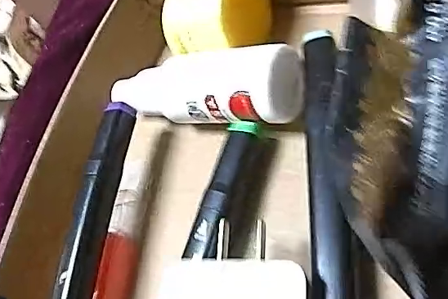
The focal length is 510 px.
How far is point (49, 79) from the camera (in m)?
0.301
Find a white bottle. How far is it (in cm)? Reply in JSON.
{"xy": [254, 84], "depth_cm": 17.3}
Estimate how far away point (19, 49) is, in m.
1.387
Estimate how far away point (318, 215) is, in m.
0.154
